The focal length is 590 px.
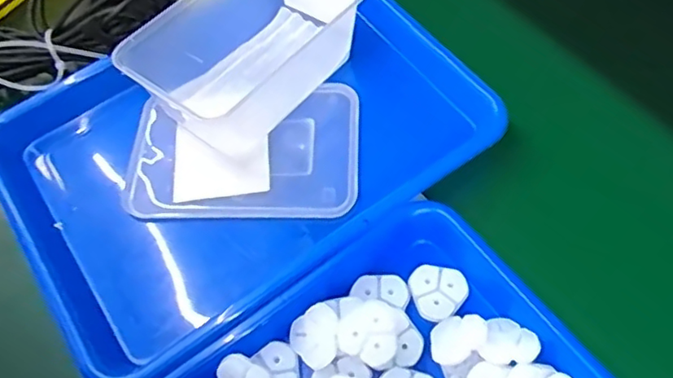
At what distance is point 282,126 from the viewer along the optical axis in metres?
0.45

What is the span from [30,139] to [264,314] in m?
0.24

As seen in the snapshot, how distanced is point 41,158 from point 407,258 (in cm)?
29.0

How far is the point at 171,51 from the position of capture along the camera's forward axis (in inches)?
18.16

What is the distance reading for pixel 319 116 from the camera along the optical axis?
457mm

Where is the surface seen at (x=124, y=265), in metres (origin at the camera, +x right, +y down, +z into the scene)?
(-0.147, 0.053, 0.420)

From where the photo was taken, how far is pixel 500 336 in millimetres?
353

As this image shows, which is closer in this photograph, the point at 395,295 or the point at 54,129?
the point at 395,295

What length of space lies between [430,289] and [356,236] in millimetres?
59

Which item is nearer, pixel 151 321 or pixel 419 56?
pixel 151 321

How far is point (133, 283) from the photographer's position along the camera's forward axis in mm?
412

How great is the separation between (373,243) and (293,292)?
60 millimetres

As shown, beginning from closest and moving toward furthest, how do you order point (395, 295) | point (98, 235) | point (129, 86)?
point (395, 295) < point (98, 235) < point (129, 86)

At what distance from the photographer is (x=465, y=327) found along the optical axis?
35.7 centimetres

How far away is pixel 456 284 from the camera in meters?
0.38

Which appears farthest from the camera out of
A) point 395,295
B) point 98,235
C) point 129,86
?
point 129,86

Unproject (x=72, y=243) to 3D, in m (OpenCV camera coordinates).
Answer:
(-0.189, 0.039, 0.434)

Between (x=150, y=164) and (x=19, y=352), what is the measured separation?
0.16 m

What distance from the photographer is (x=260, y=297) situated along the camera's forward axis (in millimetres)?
371

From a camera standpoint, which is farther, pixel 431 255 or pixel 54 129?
pixel 54 129

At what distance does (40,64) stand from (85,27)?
5.5cm

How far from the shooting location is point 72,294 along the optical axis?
0.43 m

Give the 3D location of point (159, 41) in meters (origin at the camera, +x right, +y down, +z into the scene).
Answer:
(-0.132, -0.111, 0.448)
